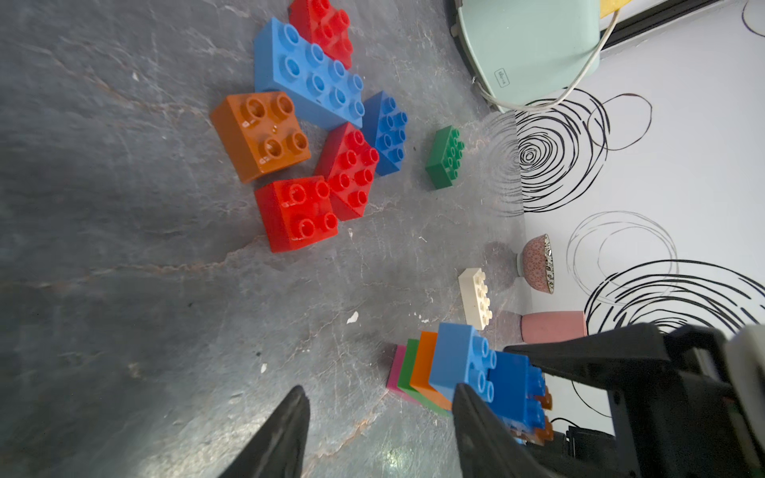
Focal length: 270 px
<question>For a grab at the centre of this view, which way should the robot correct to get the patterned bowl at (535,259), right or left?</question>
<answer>right</answer>
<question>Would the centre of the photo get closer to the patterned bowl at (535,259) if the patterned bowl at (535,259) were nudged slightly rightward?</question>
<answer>no</answer>
